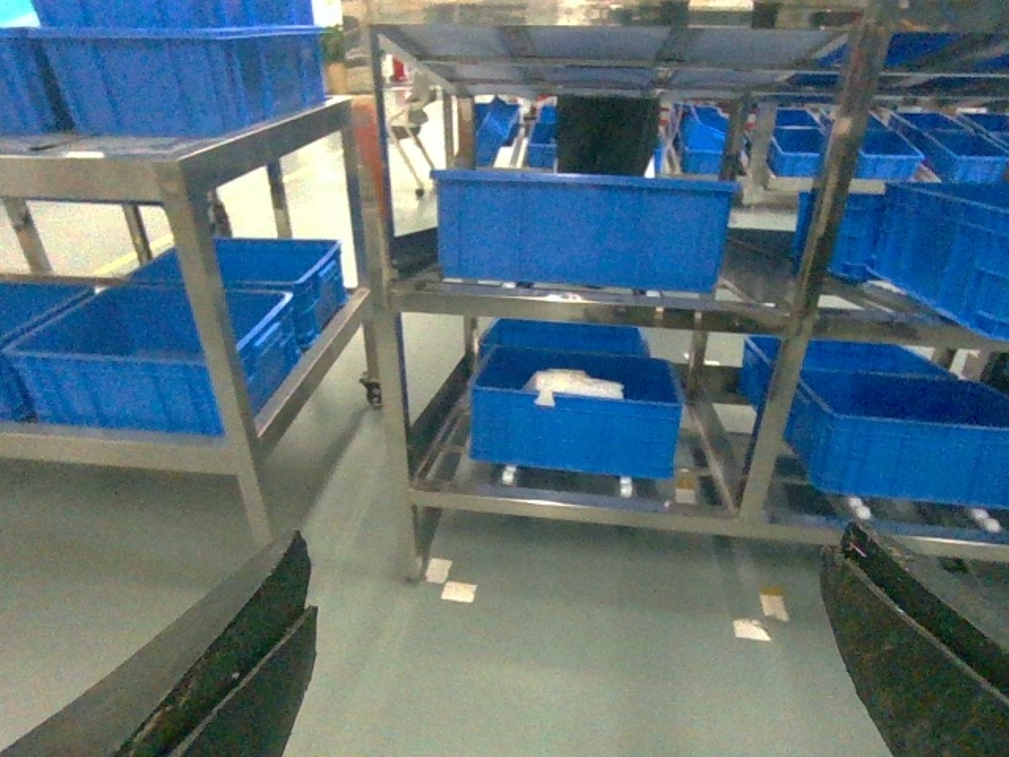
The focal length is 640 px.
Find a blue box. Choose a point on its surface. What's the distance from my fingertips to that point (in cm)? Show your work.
Where the fingertips would meet: at (575, 539), depth ≈ 10.0 cm
Blue box: at (632, 232), depth ≈ 100.0 cm
Forward = object depth - fingertip depth = 100.0 - 10.0 = 90.0 cm
Right of the fingertips ≈ 16.8 cm
Down from the fingertips ≈ -27.7 cm
Total distance = sqrt(forward^2 + right^2 + down^2) = sqrt(90.0^2 + 16.8^2 + (-27.7)^2) = 95.7 cm
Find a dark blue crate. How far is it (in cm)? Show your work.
Location: (587, 434)
Opposite edges: (472, 402), (680, 420)
Apparent size = sqrt((680 - 472)^2 + (420 - 402)^2) = 209 px
True size ≈ 40.4 cm
Depth = focal length * true size / apparent size = 640 * 40.4 / 209 = 123.7 cm
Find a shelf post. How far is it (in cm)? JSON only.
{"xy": [871, 40], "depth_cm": 77.9}
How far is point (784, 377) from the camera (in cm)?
101.7
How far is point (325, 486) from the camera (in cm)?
166.6
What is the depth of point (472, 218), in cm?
103.0
